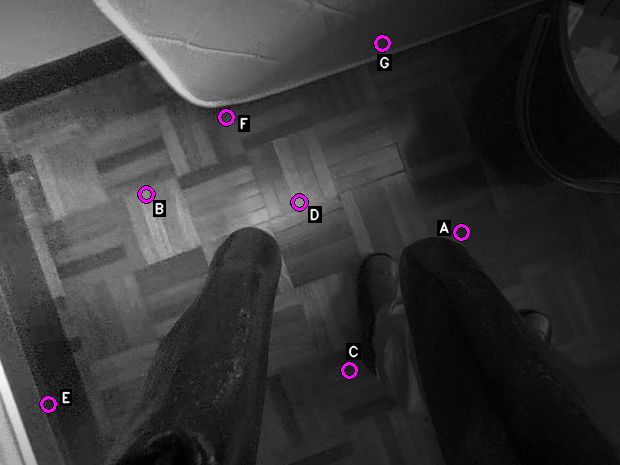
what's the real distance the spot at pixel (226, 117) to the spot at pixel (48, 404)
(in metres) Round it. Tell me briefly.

Around 0.53m.

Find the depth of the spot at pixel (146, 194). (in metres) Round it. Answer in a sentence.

I'd estimate 0.67m.

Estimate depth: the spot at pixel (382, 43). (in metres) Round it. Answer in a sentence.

I'd say 0.57m.

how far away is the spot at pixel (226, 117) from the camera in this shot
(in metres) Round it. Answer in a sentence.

I'd estimate 0.67m.

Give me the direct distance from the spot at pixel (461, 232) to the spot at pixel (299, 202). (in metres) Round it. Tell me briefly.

Roughly 0.28m in a straight line.

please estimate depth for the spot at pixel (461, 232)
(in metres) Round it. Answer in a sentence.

I'd estimate 0.66m.

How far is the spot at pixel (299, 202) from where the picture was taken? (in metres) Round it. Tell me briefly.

0.66m from the camera.

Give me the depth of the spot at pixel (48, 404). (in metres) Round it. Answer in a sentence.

Its depth is about 0.60m.

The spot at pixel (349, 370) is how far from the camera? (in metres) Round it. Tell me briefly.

About 0.65m.

